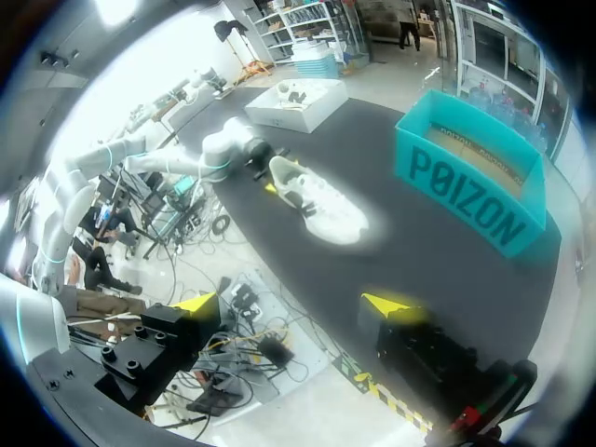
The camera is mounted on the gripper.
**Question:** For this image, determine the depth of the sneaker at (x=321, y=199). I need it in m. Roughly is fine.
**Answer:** The camera is separated from the sneaker at (x=321, y=199) by 0.42 m.

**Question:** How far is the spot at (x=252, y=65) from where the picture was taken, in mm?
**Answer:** From the viewpoint of this photo, the spot at (x=252, y=65) is 3771 mm away.

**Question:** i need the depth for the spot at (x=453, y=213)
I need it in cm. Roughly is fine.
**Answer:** The distance between the lens and the spot at (x=453, y=213) is 35 cm.

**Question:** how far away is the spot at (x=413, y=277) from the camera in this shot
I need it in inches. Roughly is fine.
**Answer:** The spot at (x=413, y=277) lies at roughly 13 in from the camera.

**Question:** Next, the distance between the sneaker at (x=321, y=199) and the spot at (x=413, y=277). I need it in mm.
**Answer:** distance from the sneaker at (x=321, y=199) to the spot at (x=413, y=277) is roughly 260 mm

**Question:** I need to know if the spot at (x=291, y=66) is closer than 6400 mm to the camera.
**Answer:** Yes

